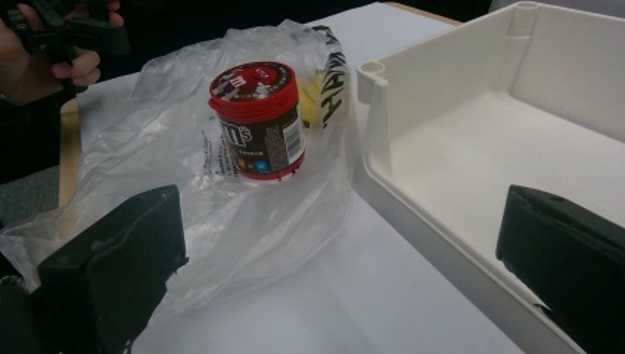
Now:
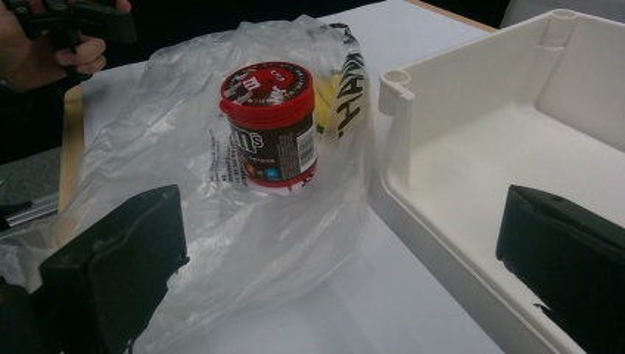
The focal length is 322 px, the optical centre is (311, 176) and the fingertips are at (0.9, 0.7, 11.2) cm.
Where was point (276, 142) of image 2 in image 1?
[264, 135]
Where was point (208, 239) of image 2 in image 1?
[203, 226]
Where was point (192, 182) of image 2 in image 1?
[186, 176]
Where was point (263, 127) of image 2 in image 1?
[250, 121]
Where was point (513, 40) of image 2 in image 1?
[482, 31]
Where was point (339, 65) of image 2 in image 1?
[323, 64]
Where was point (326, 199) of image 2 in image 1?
[310, 180]
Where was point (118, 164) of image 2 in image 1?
[115, 162]
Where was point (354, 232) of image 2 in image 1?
[339, 211]
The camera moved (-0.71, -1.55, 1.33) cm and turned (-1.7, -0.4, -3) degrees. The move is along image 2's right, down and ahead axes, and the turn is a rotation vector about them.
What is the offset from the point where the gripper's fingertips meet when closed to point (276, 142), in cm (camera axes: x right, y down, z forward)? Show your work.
Match in image 1: (264, 135)
Lens distortion: small
Corrected for the turn = (264, 135) rotated by (1.7, 0.4, 3) degrees = (269, 123)
Disparity in y = 123 - 142 = -19 px
Pixels from centre = 123 - 176 = -53 px
Depth = (focal length · move down - pixels from centre · move ahead) / disparity = (322 · (-1.55) - (-53) · 1.33) / (-19) = (-499.1 - (-70.49)) / (-19) = -428.61 / (-19) = 22.6 cm
Right of the camera = (x - centre x) · depth / focal length = (276 - 311) · 22.6 / 322 = -2.5 cm
Down from the camera = (y - centre y) · depth / focal length = (142 - 176) · 22.6 / 322 = -2.4 cm
Offset = (right, down, depth) - fingertips = (-2.5, -2.4, 22.6) - (0.9, 0.7, 11.2) = (-3.4, -3.1, 11.4) cm
Between the fingers? no
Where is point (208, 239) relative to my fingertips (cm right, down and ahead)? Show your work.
Match in image 1: (203, 226)
Lens distortion: small
Corrected for the turn = (203, 226) rotated by (1.7, 0.4, 3) degrees = (204, 211)
Disparity in y = 211 - 239 = -28 px
Pixels from centre = 211 - 176 = 35 px
Depth = (focal length · move down - pixels from centre · move ahead) / disparity = (322 · (-1.55) - 35 · 1.33) / (-28) = (-499.1 - 46.55) / (-28) = -545.65 / (-28) = 19.5 cm
Right of the camera = (x - centre x) · depth / focal length = (208 - 311) · 19.5 / 322 = -6.2 cm
Down from the camera = (y - centre y) · depth / focal length = (239 - 176) · 19.5 / 322 = 3.8 cm
Offset = (right, down, depth) - fingertips = (-6.2, 3.8, 19.5) - (0.9, 0.7, 11.2) = (-7.1, 3.1, 8.3) cm
Between the fingers? no
